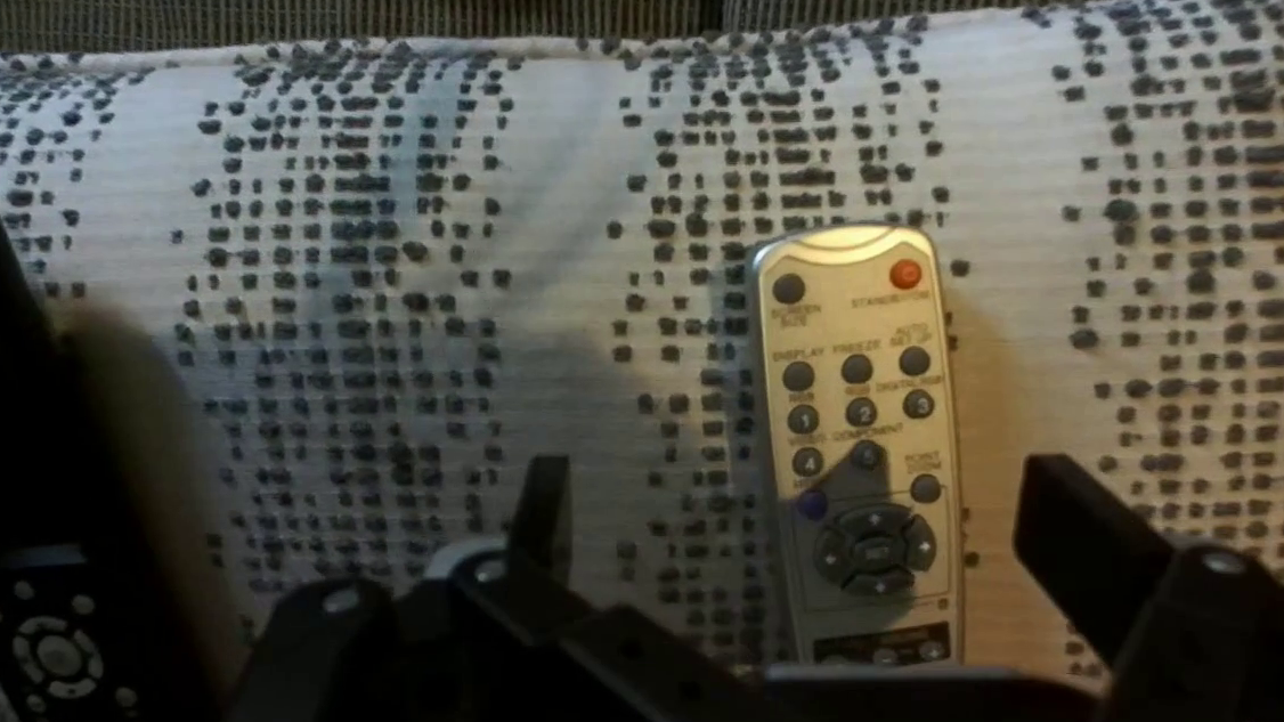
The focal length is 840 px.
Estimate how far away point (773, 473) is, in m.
0.202
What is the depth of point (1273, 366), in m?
0.217
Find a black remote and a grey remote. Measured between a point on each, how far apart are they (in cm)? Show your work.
Black remote: at (22, 513), depth: about 22.8 cm
Grey remote: at (843, 280), depth: about 19.6 cm
Offset in the image plane: about 22.4 cm
Depth offset = 22.8 - 19.6 = 3.2 cm
Distance = sqrt(offset in the image plane^2 + depth offset^2) = sqrt(22.4^2 + 3.2^2) = 22.6 cm
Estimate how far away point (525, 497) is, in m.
0.138
